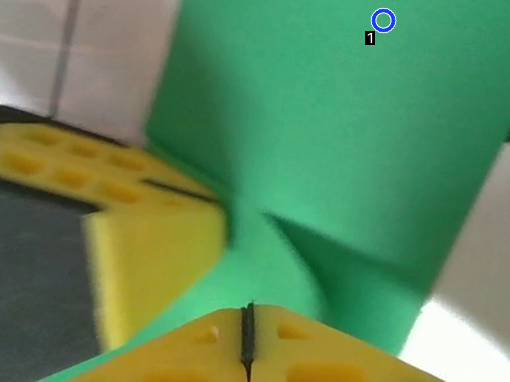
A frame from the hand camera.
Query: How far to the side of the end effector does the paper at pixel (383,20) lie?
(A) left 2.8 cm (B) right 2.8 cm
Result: (B) right 2.8 cm
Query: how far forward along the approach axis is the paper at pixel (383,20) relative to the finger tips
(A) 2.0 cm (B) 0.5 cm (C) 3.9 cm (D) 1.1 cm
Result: (C) 3.9 cm
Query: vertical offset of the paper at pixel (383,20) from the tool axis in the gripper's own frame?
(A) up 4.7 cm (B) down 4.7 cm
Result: (A) up 4.7 cm
